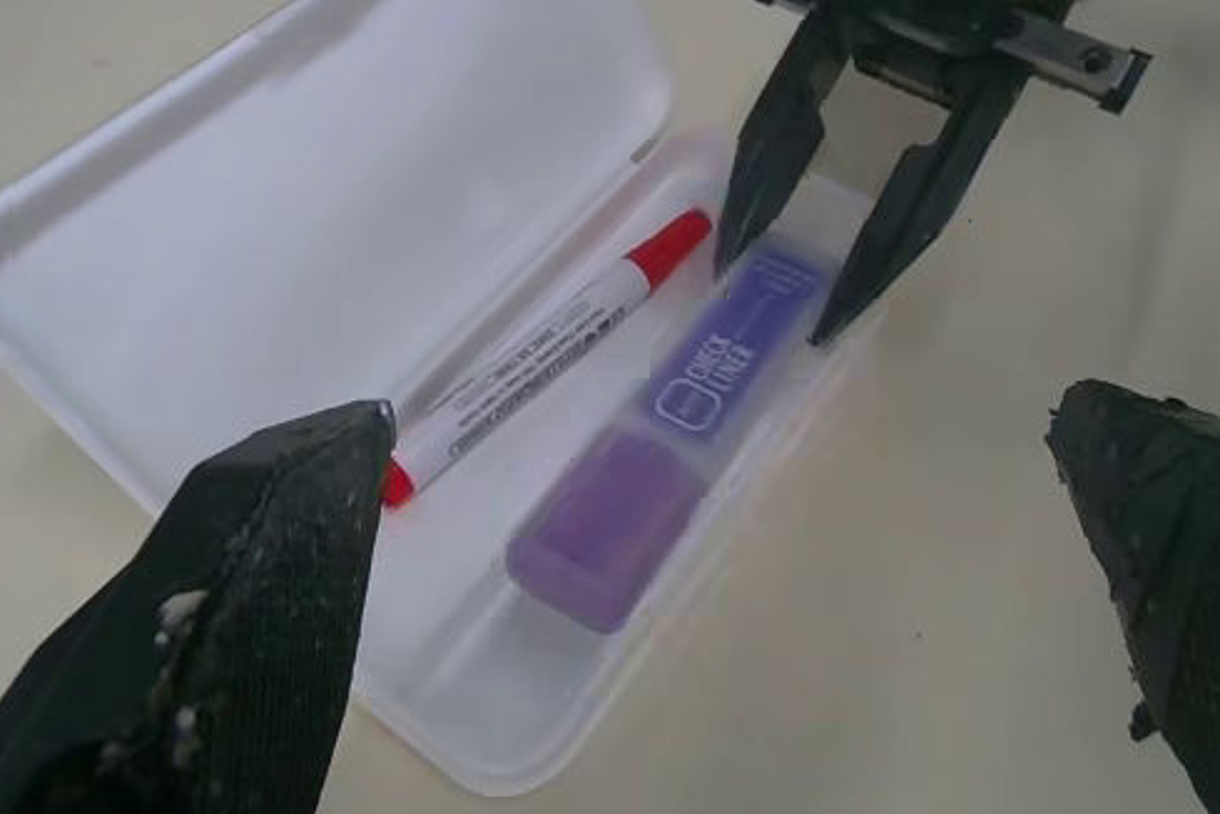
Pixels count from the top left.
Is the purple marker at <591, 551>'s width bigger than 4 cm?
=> no
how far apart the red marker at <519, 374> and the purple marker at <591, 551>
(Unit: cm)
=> 6.9 cm
